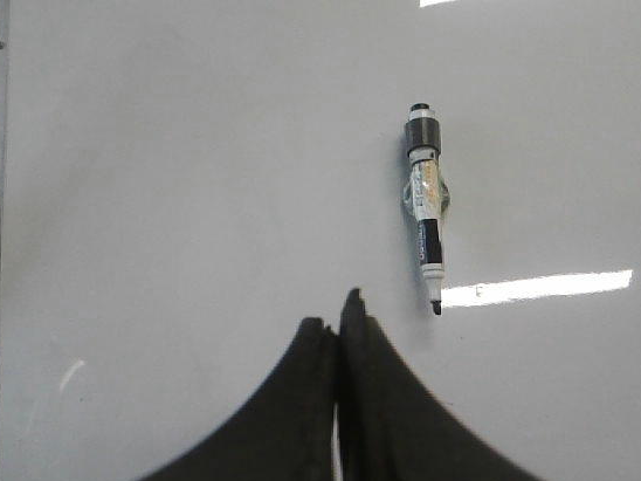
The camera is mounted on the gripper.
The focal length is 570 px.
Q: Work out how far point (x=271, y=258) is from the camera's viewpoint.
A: Approximately 38.7 cm.
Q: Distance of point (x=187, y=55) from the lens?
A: Approximately 42.5 cm.
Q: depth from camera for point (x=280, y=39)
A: Approximately 41.7 cm.
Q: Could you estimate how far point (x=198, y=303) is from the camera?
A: Approximately 38.8 cm.
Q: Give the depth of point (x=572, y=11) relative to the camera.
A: Approximately 39.2 cm.
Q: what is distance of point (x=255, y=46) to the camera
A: Approximately 41.9 cm.
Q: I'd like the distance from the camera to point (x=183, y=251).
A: Approximately 39.6 cm.
